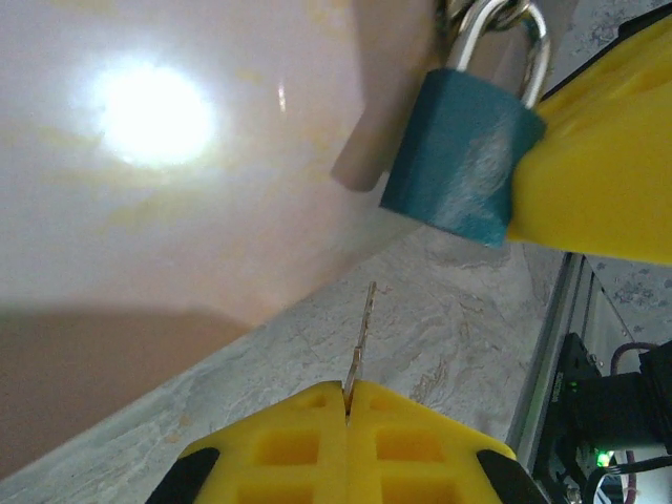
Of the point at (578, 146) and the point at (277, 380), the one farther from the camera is the point at (277, 380).
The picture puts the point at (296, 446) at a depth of seven centimetres.
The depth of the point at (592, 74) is nine centimetres.
